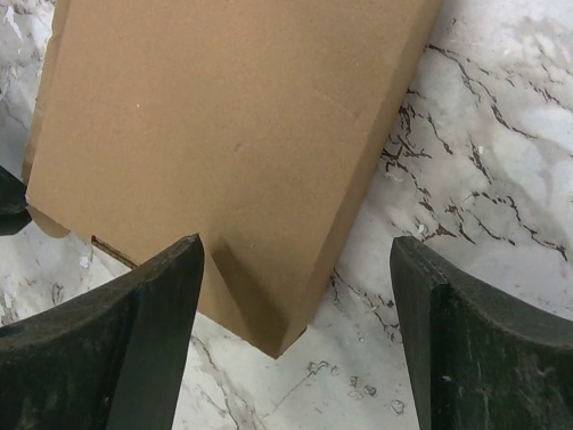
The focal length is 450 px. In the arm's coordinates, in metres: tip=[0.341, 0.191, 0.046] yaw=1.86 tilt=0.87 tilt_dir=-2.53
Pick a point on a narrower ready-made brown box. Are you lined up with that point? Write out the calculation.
Narrower ready-made brown box: pixel (231, 58)
Going straight down, the gripper lands at: (296, 244)
Offset right in the picture ≈ -0.021 m
Offset up in the picture ≈ 0.062 m
Picture right, in the arm's axes = (cos(yaw), sin(yaw)) = (cos(1.86), sin(1.86)) = (-0.285, 0.958)
Picture up, in the arm's axes = (-sin(yaw), cos(yaw)) = (-0.958, -0.285)
Move = offset right × picture right + offset up × picture up = -0.021 × (-0.285, 0.958) + 0.062 × (-0.958, -0.285) = (-0.053, -0.038) m
Target = tip + move = (0.341, 0.191) + (-0.053, -0.038) = (0.288, 0.153) m
Length of the move = √((-0.053)² + (-0.038)²) = 0.065 m
Lined up (within 0.02 m)? 0.065 ≥ 0.02, so no
